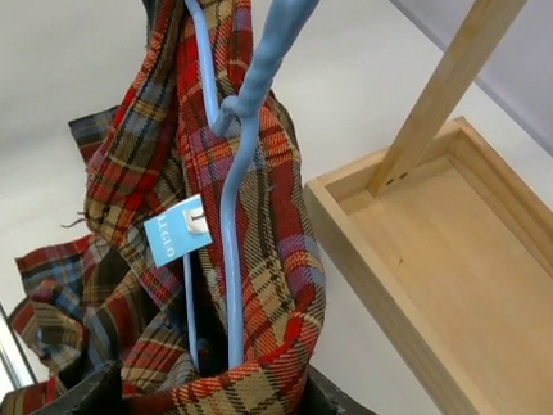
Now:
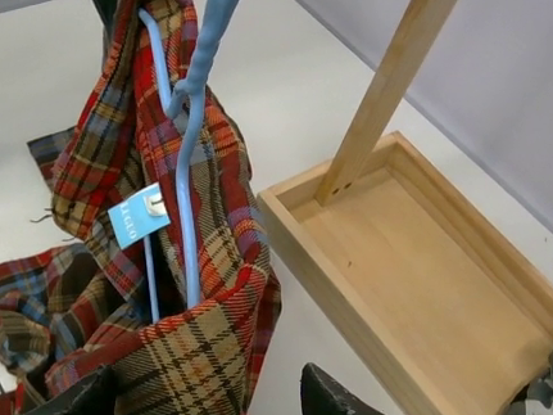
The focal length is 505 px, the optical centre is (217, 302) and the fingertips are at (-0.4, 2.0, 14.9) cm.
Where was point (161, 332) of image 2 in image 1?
[194, 396]
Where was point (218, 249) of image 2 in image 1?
[265, 284]
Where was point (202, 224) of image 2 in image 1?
[247, 250]
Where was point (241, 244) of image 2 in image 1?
[293, 283]
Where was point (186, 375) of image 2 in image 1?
out of view
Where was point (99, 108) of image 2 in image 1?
[137, 106]
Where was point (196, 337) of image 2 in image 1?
[235, 405]
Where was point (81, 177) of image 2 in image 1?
[116, 181]
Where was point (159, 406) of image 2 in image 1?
out of view
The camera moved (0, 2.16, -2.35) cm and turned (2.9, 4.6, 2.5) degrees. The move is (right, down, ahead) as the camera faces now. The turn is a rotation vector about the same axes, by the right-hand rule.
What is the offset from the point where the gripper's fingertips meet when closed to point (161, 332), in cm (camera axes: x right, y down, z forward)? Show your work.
Same point in image 1: (194, 396)
Lens distortion: small
Corrected for the turn = (194, 396) rotated by (-2.9, -4.6, -2.5) degrees = (157, 425)
Parallax in y = 425 - 332 = 93 px
Pixels from centre = 425 - 302 = 123 px
Depth = (focal length × move down - pixels from centre × move ahead) / parallax = (505 × 2.16 - 123 × (-2.35)) / 93 = (1090.8 - (-289.05)) / 93 = 1379.85 / 93 = 14.8 cm
Right of the camera = (x - centre x) × depth / focal length = (161 - 217) × 14.8 / 505 = -1.6 cm
Down from the camera = (y - centre y) × depth / focal length = (332 - 302) × 14.8 / 505 = 0.9 cm
Offset = (right, down, depth) - fingertips = (-1.6, 0.9, 14.8) - (-0.4, 2.0, 14.9) = (-1.2, -1.1, -0.1) cm
Is that point where the fingertips would close? maybe
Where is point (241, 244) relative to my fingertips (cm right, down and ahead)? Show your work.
Same point in image 1: (293, 283)
Lens distortion: small
Corrected for the turn = (293, 283) rotated by (-2.9, -4.6, -2.5) degrees = (252, 306)
Parallax in y = 306 - 244 = 62 px
Pixels from centre = 306 - 302 = 4 px
Depth = (focal length × move down - pixels from centre × move ahead) / parallax = (505 × 2.16 - 4 × (-2.35)) / 62 = (1090.8 - (-9.4)) / 62 = 1100.2 / 62 = 17.7 cm
Right of the camera = (x - centre x) × depth / focal length = (241 - 217) × 17.7 / 505 = 0.8 cm
Down from the camera = (y - centre y) × depth / focal length = (244 - 302) × 17.7 / 505 = -2.0 cm
Offset = (right, down, depth) - fingertips = (0.8, -2.0, 17.7) - (-0.4, 2.0, 14.9) = (1.2, -4.0, 2.8) cm
Is that point where the fingertips would close? no
